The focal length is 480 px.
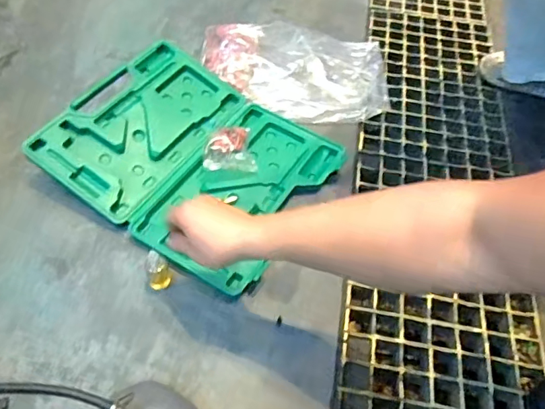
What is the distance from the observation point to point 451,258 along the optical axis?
37.3 cm

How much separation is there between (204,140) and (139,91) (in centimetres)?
13.9

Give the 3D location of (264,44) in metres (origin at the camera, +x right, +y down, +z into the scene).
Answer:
(-0.017, -0.326, 0.975)

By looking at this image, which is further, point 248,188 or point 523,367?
point 248,188

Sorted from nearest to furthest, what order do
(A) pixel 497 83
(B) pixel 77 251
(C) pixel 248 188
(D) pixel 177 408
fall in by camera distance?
(D) pixel 177 408 < (B) pixel 77 251 < (C) pixel 248 188 < (A) pixel 497 83

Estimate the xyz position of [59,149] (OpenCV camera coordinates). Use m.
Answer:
(-0.325, -0.084, 0.733)

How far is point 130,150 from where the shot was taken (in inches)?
30.38

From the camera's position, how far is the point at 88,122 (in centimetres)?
76.4

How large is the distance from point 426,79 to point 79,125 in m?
0.677

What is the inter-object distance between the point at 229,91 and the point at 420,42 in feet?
1.567

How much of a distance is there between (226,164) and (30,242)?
307mm

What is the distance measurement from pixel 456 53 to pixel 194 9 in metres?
0.587

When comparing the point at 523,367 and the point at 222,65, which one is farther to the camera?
the point at 222,65

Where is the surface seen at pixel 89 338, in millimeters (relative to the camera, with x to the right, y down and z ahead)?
(-240, 175, 627)

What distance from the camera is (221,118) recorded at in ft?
2.761

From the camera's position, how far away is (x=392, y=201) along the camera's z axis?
0.401 m

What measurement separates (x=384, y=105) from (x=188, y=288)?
1.696 feet

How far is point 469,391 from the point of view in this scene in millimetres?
620

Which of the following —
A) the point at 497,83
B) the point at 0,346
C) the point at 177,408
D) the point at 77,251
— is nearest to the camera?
the point at 177,408

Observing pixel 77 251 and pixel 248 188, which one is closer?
pixel 77 251

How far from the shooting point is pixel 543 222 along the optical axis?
12.73 inches

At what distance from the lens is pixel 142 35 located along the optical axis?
1.036 meters

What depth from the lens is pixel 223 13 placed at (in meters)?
1.086
